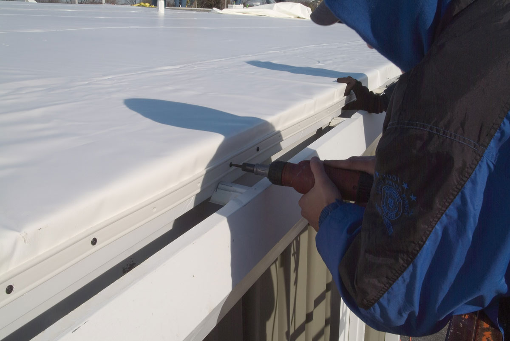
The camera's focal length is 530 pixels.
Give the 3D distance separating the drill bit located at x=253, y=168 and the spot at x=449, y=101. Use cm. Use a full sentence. As the crow flies, the drill bit located at x=253, y=168 to the spot at x=449, y=101 is 36.0 centimeters.
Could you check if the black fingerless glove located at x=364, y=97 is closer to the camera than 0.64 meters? nope
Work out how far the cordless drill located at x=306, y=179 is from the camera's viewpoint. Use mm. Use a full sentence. From the viewpoint of this photo, the cordless drill located at x=306, y=179 is 855 millimeters away.
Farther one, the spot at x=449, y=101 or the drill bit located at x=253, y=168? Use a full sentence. Comparing the drill bit located at x=253, y=168 and the spot at x=449, y=101, the more distant object is the drill bit located at x=253, y=168.
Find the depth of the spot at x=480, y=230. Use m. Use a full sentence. Along the camera's viewing axis, the spot at x=480, y=230 is 0.616 meters out.
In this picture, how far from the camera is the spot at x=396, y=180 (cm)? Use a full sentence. The distance from the camera to the spot at x=396, y=180 is 63.5 centimeters.
